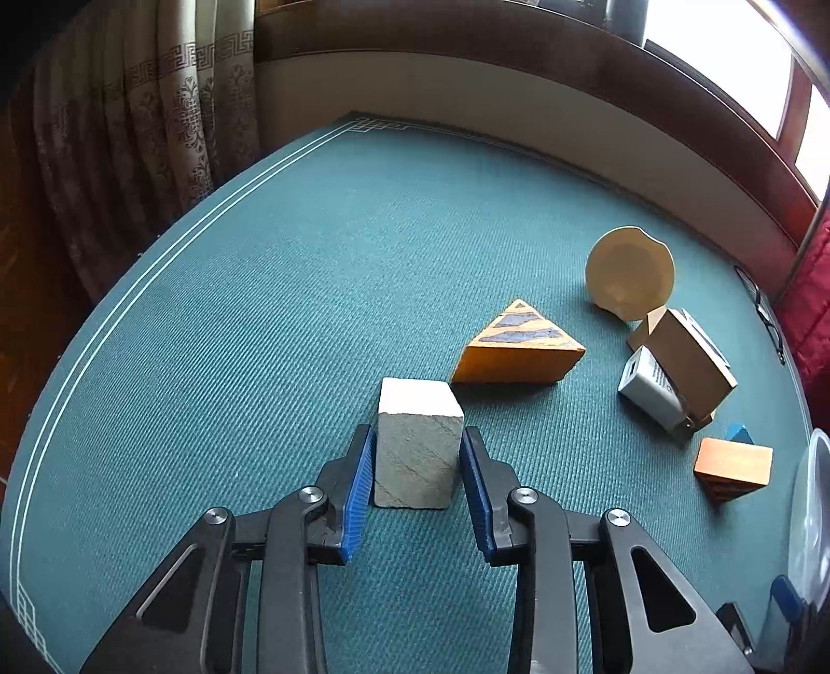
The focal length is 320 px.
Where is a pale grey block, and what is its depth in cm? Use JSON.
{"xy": [419, 445], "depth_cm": 10.7}
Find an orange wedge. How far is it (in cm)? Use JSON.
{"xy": [519, 347], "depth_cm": 12.8}
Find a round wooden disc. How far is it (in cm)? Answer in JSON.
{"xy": [630, 271], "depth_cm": 17.3}
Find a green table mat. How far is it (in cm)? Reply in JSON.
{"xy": [260, 311], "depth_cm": 16.4}
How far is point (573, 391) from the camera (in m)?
0.154
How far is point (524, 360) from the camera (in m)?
0.136
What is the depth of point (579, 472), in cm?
12.9
